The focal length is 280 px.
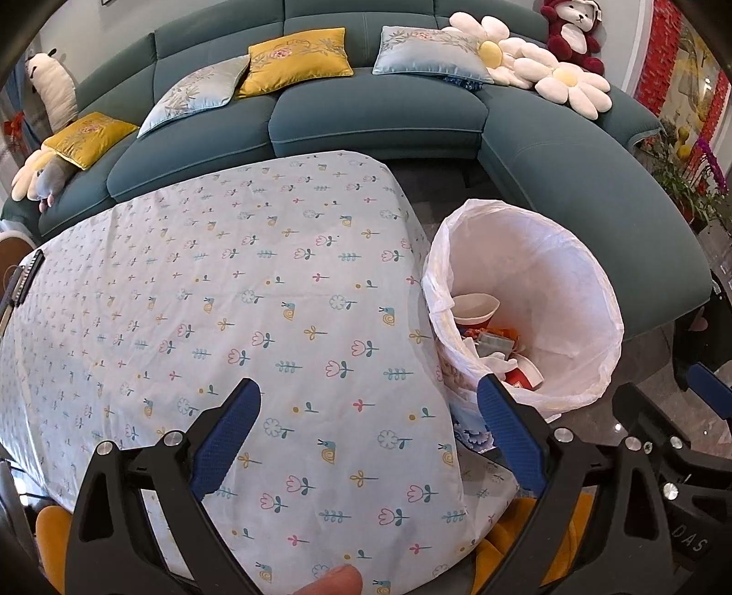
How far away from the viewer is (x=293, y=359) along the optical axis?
0.248 meters

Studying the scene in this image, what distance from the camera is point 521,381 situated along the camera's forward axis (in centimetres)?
35.3

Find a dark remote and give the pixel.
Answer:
(27, 279)

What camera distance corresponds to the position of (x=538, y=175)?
1.796 feet

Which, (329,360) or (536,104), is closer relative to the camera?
(329,360)

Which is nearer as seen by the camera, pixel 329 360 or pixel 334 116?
pixel 329 360

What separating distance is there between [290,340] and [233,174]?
1.113 feet

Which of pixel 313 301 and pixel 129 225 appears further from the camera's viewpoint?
pixel 129 225

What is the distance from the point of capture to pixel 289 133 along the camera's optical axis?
0.726 meters

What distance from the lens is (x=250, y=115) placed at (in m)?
0.707

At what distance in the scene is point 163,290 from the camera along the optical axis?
0.294m

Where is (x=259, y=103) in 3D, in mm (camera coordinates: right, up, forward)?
(-359, 653, 739)

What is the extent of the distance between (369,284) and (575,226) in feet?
1.596

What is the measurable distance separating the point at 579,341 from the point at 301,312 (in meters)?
0.350

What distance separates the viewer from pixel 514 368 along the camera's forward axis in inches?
14.63

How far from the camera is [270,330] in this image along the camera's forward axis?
0.864 ft

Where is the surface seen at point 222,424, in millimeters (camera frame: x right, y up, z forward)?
(-47, -42, 78)

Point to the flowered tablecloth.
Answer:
(219, 283)

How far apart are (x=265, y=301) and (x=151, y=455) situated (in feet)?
0.770
